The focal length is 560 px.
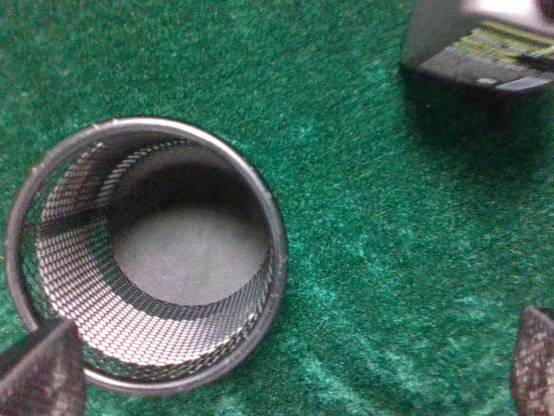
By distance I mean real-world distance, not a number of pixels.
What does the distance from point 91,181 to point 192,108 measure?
69 mm

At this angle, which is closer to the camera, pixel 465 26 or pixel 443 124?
pixel 465 26

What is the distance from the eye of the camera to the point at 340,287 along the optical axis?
279 mm

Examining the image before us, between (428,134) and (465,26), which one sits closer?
(465,26)

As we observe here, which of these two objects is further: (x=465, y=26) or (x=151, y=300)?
(x=151, y=300)

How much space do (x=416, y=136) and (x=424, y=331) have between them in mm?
96

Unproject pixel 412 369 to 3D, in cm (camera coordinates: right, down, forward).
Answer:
(6.7, 8.0, 28.1)

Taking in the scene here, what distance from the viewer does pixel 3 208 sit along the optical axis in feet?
0.91

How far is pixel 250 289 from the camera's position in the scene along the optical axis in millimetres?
245

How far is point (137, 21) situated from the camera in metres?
0.27

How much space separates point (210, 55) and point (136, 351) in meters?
0.14

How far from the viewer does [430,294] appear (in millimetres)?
279

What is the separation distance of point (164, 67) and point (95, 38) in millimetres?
35

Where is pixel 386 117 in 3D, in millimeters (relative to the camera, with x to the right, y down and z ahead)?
(53, -44, 276)

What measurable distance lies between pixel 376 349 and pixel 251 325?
0.367 feet

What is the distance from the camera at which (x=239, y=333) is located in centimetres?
19.5

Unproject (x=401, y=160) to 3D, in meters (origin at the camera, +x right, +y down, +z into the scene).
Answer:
(0.061, -0.023, 0.276)

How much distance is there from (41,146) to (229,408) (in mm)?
157

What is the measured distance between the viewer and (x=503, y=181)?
0.28 meters

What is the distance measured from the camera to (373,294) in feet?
0.92

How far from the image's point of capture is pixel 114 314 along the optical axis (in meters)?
0.23
